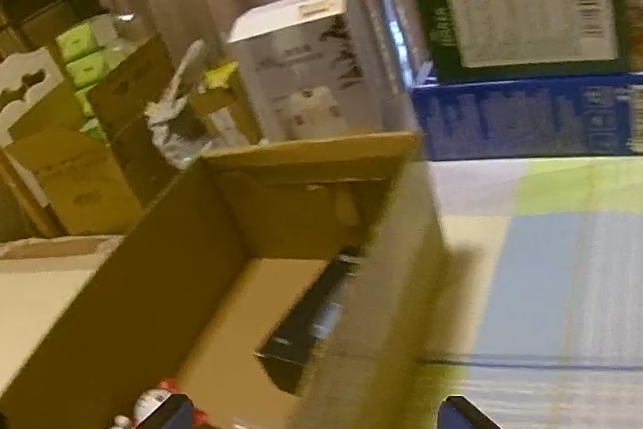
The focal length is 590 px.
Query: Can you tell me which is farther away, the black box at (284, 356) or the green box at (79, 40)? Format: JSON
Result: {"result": "green box"}
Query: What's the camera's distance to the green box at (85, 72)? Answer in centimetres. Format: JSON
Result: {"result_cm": 139.8}
